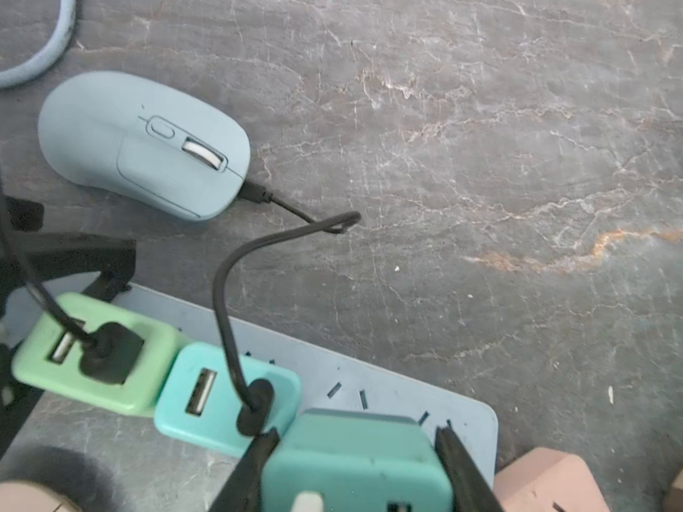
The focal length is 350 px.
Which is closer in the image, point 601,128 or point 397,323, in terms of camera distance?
point 397,323

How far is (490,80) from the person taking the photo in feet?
0.840

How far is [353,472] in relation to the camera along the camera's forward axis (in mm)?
72

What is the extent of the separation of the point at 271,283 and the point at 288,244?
0.022 m

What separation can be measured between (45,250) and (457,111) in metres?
0.237

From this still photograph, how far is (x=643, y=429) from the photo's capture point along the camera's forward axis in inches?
7.96

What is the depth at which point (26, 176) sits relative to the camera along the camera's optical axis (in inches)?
7.51

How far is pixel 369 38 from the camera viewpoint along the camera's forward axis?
0.250 m

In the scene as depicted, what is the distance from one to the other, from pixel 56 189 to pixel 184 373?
141 mm

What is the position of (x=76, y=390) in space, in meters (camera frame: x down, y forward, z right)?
(0.036, 0.106, -0.077)

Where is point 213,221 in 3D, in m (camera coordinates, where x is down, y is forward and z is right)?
(-0.018, 0.199, -0.071)

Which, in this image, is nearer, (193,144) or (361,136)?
(193,144)

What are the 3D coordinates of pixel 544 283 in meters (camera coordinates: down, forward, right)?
(0.016, 0.218, 0.128)

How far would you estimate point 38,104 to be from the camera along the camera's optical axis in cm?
20.2

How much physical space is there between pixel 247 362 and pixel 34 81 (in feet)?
0.689

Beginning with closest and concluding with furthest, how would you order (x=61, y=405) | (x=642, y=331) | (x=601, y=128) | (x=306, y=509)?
1. (x=306, y=509)
2. (x=61, y=405)
3. (x=642, y=331)
4. (x=601, y=128)

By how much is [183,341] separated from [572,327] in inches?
8.51

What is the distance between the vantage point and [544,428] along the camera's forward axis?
194 millimetres

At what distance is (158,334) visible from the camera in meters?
0.122

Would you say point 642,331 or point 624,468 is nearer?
point 624,468

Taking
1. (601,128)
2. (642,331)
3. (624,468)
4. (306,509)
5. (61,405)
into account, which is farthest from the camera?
(601,128)

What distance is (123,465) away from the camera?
16.4cm

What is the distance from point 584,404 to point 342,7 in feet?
0.955
